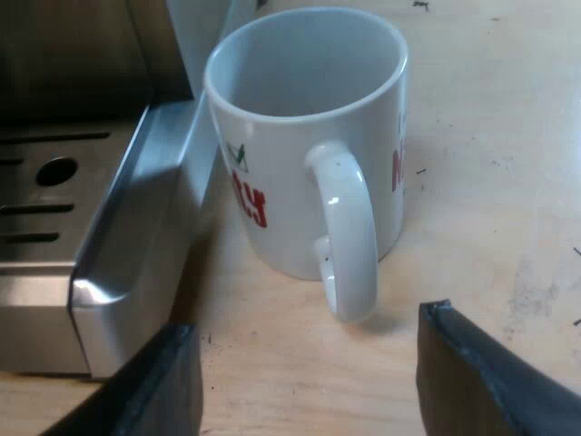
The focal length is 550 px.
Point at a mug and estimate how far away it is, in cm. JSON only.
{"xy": [305, 85], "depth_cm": 26.7}
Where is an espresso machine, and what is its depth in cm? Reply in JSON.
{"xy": [110, 141], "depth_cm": 26.4}
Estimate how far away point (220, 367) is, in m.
0.241
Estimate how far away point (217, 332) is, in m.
0.253
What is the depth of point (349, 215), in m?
0.188
